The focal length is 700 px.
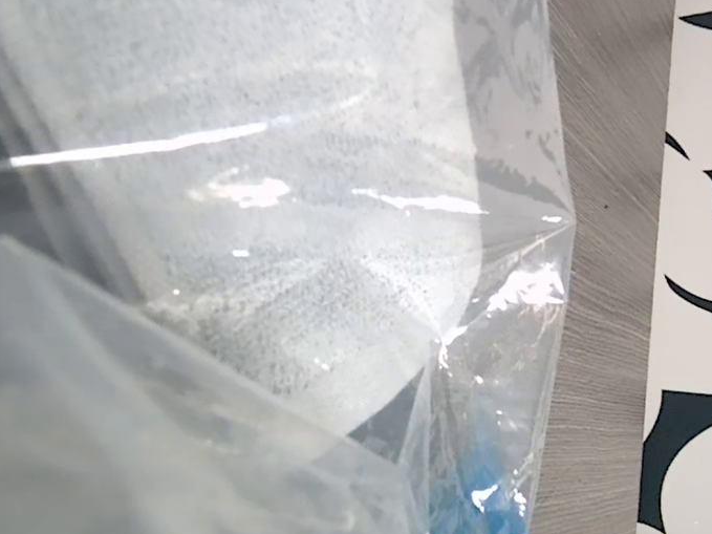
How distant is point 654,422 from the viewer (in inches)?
23.45

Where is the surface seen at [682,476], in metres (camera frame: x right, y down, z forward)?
(0.282, 0.169, 0.572)

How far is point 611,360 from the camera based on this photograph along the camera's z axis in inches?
18.95

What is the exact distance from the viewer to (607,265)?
0.470 meters

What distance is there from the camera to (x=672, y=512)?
57.1 centimetres

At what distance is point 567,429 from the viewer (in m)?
0.414

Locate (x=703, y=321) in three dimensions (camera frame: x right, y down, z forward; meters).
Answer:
(0.306, 0.046, 0.589)

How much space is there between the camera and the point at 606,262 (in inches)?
18.30

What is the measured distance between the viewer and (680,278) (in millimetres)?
607

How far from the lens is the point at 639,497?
589mm

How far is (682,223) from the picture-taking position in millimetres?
617
